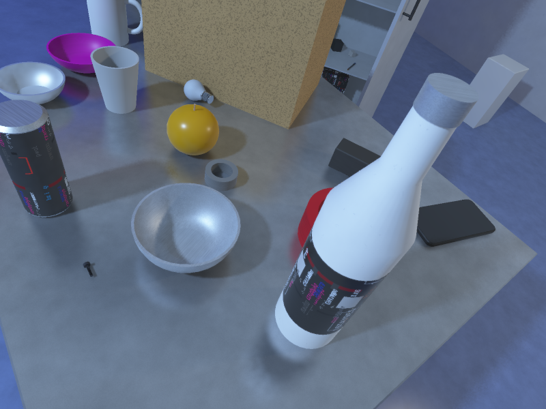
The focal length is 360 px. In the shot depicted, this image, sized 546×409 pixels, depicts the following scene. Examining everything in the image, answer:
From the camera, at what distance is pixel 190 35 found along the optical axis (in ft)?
1.996

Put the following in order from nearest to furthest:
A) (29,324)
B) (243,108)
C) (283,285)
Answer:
(29,324), (283,285), (243,108)

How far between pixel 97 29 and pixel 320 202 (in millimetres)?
567

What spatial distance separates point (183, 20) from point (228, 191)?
0.305m

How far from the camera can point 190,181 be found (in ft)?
1.721

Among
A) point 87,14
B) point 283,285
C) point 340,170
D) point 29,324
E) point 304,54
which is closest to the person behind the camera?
point 29,324

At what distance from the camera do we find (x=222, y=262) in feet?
1.463

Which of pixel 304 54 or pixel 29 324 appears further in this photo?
pixel 304 54

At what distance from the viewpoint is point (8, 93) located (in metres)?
0.521

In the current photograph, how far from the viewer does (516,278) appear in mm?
1436

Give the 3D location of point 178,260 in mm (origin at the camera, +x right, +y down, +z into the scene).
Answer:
(-113, 66, 431)

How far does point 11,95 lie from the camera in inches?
20.63

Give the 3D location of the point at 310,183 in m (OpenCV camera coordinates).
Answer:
(0.060, -0.033, 0.575)

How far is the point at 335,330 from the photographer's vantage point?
366 mm

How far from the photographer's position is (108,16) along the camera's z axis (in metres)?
0.677

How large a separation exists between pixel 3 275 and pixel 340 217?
1.178ft

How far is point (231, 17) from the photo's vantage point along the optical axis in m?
0.563

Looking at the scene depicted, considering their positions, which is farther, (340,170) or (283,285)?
(340,170)

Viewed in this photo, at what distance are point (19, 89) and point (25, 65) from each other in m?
0.041

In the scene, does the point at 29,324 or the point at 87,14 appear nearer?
the point at 29,324

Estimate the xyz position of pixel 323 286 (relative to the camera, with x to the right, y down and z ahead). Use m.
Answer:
(0.043, 0.070, 0.308)

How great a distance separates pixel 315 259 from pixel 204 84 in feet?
1.569

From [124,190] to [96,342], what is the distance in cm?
20.6
